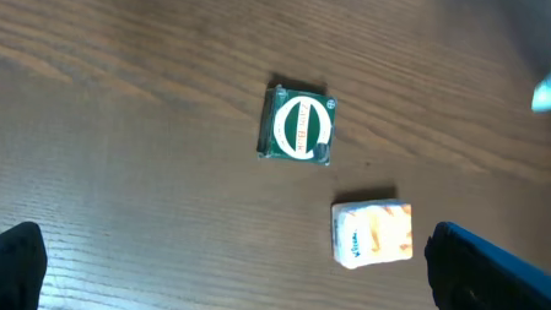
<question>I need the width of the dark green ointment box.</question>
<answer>around 0.066 m</answer>
